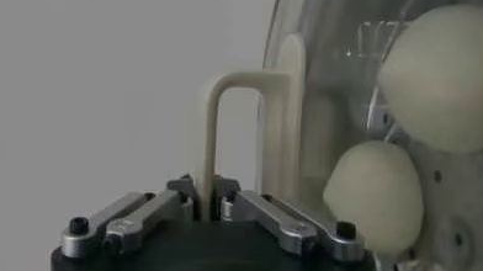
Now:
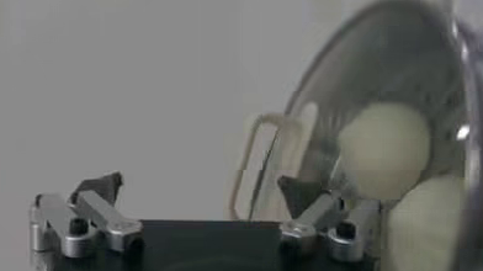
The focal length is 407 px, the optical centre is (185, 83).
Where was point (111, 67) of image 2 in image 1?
[64, 56]
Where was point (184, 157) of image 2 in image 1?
[181, 133]
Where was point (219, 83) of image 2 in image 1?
[197, 34]
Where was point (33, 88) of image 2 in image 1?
out of view
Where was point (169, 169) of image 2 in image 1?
[168, 153]
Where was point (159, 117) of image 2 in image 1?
[138, 97]
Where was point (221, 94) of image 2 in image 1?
[202, 47]
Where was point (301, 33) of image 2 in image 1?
out of view
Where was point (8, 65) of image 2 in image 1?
out of view
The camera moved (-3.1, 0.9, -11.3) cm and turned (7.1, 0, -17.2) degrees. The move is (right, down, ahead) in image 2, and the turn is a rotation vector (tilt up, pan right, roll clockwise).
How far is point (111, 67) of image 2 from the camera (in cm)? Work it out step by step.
In image 1: (64, 56)
Lens distortion: small
Corrected for the turn = (64, 56) rotated by (-7.1, 0, 17.2) degrees = (71, 71)
Disparity in x = 71 − 111 = -40 px
Pixels from centre = 71 − 185 = -114 px
Depth = (focal length × move right − pixels from centre × move ahead) / disparity = (407 × (-3.1) − (-114) × (-11.3)) / (-40) = (-1261.7 − 1288.2) / (-40) = -2549.9 / (-40) = 63.7 cm
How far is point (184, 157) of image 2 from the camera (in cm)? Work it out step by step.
In image 1: (181, 133)
Lens distortion: small
Corrected for the turn = (181, 133) rotated by (-7.1, 0, 17.2) degrees = (158, 181)
Disparity in x = 158 − 184 = -26 px
Pixels from centre = 158 − 185 = -27 px
Depth = (focal length × move right − pixels from centre × move ahead) / disparity = (407 × (-3.1) − (-27) × (-11.3)) / (-26) = (-1261.7 − 305.1) / (-26) = -1566.8 / (-26) = 60.3 cm
